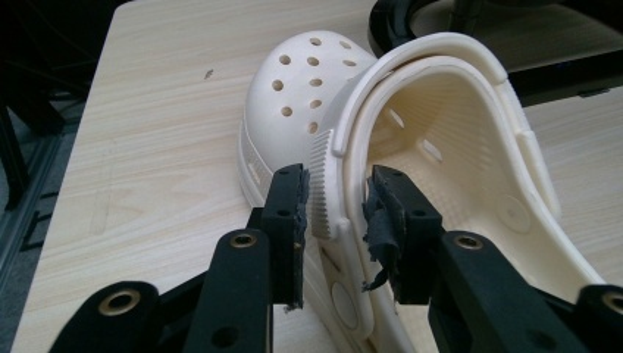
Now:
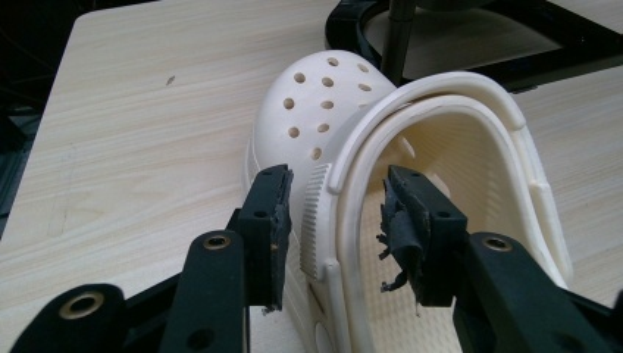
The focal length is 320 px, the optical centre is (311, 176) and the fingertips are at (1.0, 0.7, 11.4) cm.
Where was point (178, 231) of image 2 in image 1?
[217, 234]
